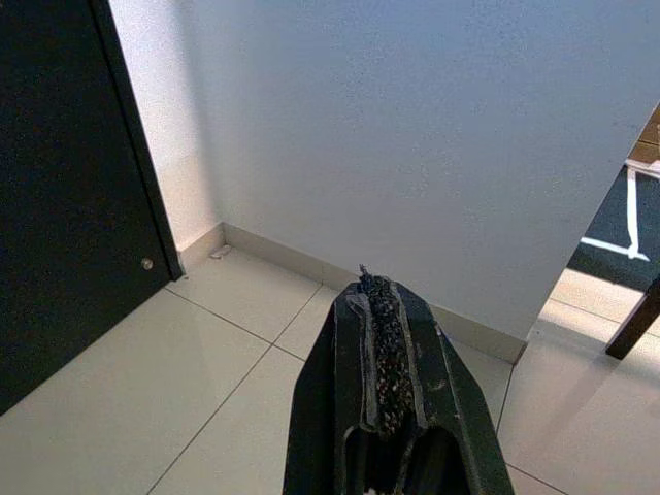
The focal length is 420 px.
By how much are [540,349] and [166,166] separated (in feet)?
3.493

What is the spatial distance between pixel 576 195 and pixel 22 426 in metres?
1.210

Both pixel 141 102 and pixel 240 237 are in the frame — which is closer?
pixel 141 102

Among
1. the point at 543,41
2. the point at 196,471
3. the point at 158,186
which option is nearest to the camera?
the point at 543,41

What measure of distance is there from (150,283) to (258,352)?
0.356 metres

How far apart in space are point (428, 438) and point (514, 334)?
1.020 m

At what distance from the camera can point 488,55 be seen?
69.9 centimetres

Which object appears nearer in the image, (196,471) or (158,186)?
(196,471)

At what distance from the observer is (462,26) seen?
69.5 cm

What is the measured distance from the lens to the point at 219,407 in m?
0.922

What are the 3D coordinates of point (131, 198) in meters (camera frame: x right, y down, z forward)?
(-0.468, -0.105, 0.982)

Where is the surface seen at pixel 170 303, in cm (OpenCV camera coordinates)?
(-43.3, 16.6, 113.3)

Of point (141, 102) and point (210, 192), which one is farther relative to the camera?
point (210, 192)

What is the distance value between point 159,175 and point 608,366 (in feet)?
4.011

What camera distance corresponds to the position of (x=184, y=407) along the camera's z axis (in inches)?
36.22

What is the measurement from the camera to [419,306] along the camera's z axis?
0.088 metres

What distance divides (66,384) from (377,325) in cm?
110.2

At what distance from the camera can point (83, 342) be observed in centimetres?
99.2

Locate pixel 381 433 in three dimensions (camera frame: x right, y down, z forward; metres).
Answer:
(0.008, 0.031, 0.067)

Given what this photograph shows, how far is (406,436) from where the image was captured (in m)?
0.071

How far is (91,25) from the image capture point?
2.605 feet

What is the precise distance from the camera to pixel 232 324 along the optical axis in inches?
42.87

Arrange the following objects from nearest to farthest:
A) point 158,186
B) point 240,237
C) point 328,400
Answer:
point 328,400, point 158,186, point 240,237
